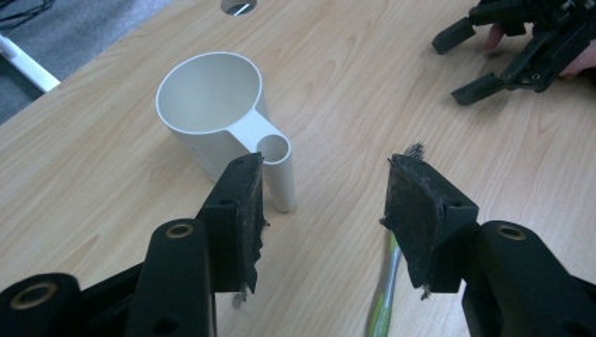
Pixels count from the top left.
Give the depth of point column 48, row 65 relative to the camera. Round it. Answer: Approximately 122 centimeters.
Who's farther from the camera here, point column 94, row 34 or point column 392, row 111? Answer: Point column 94, row 34 is more distant.
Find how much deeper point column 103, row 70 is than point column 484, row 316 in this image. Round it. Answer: Point column 103, row 70 sits 30 centimeters further back.
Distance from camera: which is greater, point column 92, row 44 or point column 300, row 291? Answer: Point column 92, row 44 is further away.
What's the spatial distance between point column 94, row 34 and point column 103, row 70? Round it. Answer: It's about 123 centimeters.
